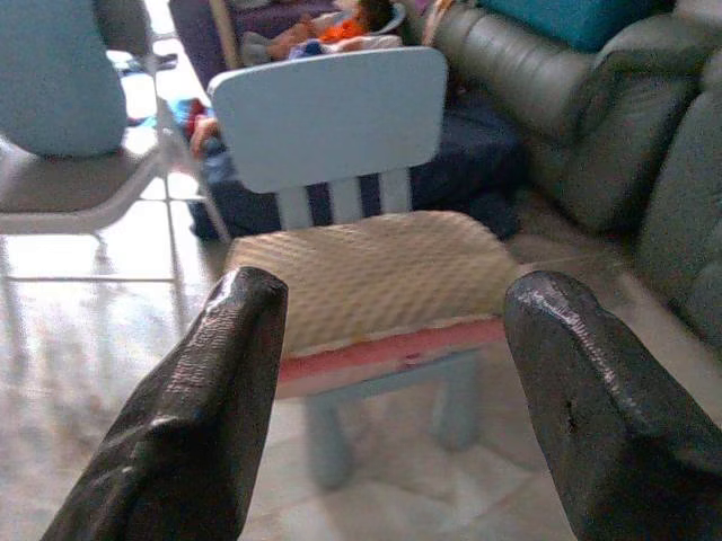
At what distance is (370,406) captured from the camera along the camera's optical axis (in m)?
0.952

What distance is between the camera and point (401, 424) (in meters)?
0.923

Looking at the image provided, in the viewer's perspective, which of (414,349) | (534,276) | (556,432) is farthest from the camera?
(414,349)

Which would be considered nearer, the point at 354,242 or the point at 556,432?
the point at 556,432

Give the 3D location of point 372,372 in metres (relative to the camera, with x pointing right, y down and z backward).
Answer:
(0.007, 0.142, -0.636)

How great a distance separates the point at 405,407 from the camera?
0.948 meters

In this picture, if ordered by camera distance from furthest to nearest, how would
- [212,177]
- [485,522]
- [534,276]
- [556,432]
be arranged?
1. [212,177]
2. [485,522]
3. [534,276]
4. [556,432]

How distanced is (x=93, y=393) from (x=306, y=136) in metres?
0.753

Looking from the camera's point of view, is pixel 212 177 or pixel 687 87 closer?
pixel 687 87

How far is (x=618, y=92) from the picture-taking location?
103.6 centimetres

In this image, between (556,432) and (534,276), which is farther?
(534,276)

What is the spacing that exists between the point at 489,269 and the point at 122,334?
2.995 ft

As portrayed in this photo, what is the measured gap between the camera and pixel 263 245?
741 mm

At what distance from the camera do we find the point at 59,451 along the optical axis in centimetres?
91.0

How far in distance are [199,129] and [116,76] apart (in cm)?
41.8

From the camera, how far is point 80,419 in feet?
3.143

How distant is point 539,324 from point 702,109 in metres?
1.038

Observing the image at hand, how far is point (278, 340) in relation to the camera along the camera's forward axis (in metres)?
0.096

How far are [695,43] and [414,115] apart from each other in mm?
585

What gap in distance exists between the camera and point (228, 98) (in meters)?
0.659

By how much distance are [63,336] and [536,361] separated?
1.303 meters

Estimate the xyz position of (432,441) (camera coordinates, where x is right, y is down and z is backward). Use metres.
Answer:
(0.127, 0.335, -0.899)

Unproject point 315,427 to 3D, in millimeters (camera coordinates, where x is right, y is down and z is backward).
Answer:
(-87, 262, -763)
